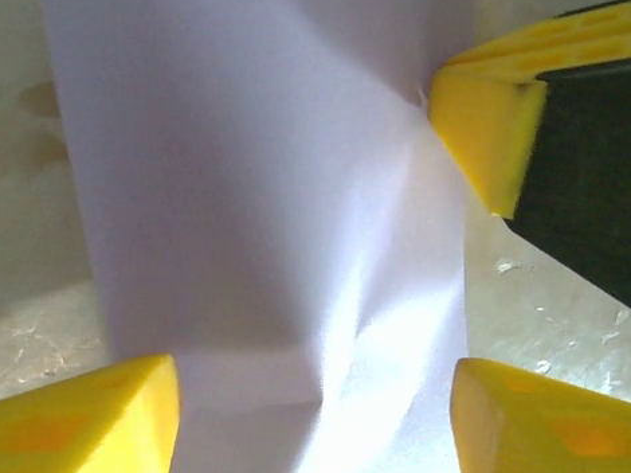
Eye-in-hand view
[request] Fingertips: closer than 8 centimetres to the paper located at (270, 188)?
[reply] yes
